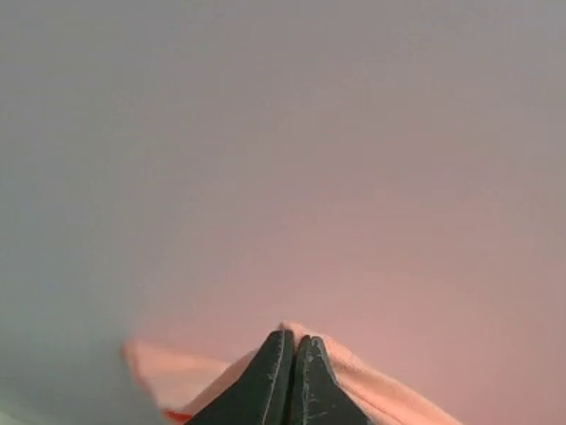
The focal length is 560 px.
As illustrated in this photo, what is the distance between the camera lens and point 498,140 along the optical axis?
35.1 cm

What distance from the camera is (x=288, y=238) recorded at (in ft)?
1.34

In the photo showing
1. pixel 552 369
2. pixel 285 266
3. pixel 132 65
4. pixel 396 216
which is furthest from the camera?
pixel 552 369

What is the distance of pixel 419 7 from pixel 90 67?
20.0 cm

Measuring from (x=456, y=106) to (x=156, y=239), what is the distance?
234mm

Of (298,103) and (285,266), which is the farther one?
(285,266)

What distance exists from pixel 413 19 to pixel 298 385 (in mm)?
270

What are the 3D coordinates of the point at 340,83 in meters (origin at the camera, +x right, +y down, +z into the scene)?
(0.036, -0.078, 0.345)

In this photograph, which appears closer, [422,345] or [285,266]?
[285,266]

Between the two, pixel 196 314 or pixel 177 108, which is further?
pixel 196 314

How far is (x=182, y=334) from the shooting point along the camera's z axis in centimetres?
47.7

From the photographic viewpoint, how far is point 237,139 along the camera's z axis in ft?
1.22

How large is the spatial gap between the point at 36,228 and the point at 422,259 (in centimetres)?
29.0

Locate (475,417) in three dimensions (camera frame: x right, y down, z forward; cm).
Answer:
(17.9, 19.0, 49.5)

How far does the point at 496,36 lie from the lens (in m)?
0.32

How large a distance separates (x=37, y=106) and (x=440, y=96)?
0.843 feet

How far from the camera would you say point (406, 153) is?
1.191ft

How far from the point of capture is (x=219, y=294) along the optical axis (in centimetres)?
44.6

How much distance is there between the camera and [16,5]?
0.34m

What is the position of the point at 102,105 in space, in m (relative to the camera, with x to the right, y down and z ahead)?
(-0.114, -0.068, 0.369)

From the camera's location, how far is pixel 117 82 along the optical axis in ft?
1.18

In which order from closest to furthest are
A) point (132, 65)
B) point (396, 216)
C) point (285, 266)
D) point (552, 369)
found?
point (132, 65) < point (396, 216) < point (285, 266) < point (552, 369)

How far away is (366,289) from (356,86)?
0.16 m
